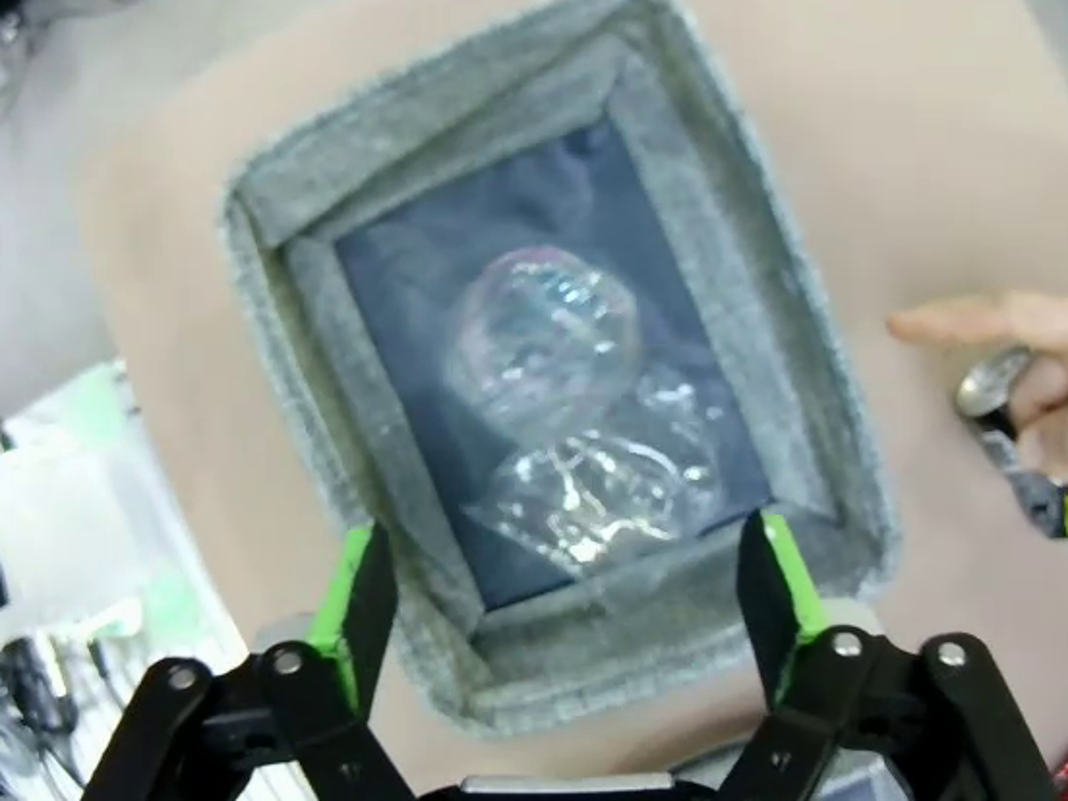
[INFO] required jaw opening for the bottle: 93mm
